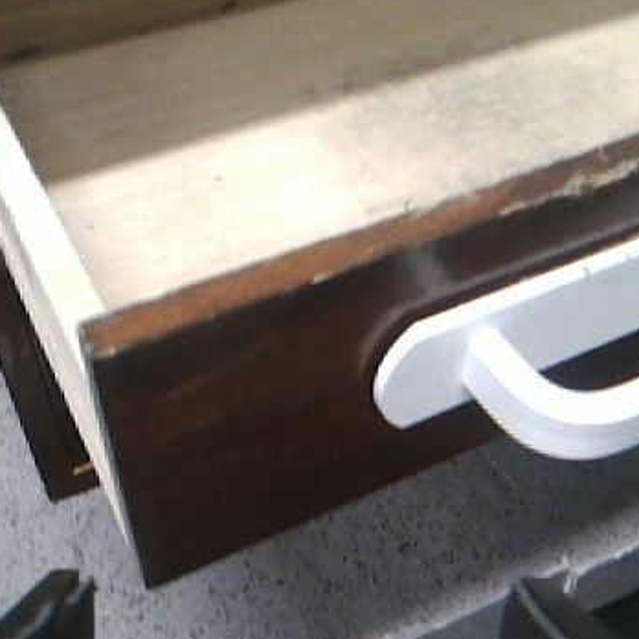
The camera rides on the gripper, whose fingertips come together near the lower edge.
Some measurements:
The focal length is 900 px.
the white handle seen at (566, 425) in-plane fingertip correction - right 0.05 metres / up 0.00 metres
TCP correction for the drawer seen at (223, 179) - left 0.02 metres / up 0.03 metres
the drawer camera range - 0.29 metres
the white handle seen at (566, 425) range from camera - 0.17 metres
